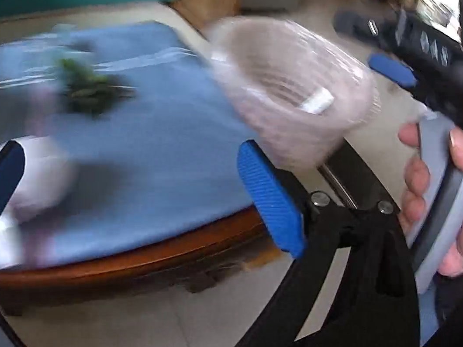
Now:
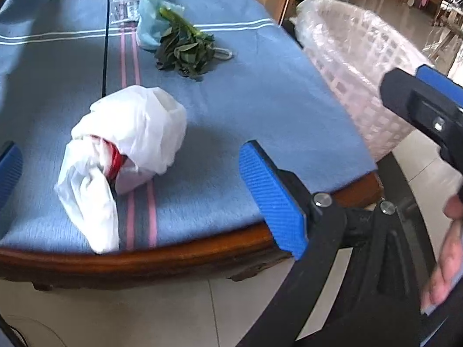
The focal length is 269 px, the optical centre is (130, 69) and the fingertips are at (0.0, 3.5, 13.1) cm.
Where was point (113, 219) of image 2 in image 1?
[13, 243]
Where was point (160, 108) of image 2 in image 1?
[39, 156]
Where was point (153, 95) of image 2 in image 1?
[38, 144]
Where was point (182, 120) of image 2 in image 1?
[59, 164]
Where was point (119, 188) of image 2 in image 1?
[22, 218]
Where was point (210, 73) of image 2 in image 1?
[115, 112]
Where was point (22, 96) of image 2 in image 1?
out of view
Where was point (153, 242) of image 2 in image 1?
[50, 261]
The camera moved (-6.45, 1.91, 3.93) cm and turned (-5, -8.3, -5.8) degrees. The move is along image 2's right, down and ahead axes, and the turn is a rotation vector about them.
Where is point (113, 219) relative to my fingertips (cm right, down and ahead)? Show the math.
Same point in image 1: (13, 243)
Lens distortion: too large to triangulate
Depth: about 13.8 cm
Right of the camera: about -0.9 cm
Down from the camera: about 8.7 cm
Offset = (right, down, depth) - fingertips = (-0.9, 8.7, 13.8) - (0.0, 3.5, 13.1) = (-0.9, 5.2, 0.7) cm
Is that point where the fingertips would close? no
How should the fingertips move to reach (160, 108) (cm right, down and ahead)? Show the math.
Same point in image 1: (39, 156)
Lens distortion: too large to triangulate
Depth: about 16.1 cm
Right of the camera = (x - centre x) * depth / focal length = (160 - 130) * 16.1 / 269 = 1.8 cm
Down from the camera = (y - centre y) * depth / focal length = (108 - 69) * 16.1 / 269 = 2.3 cm
Offset = (right, down, depth) - fingertips = (1.8, 2.3, 16.1) - (0.0, 3.5, 13.1) = (1.8, -1.2, 3.0) cm
Is that point where the fingertips would close? no
